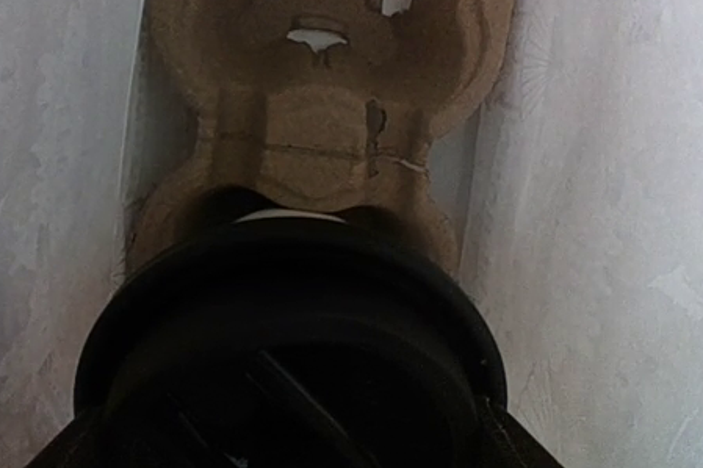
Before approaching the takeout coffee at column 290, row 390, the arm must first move 0 mm left and 25 mm up.
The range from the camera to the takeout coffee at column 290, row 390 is 75 mm.
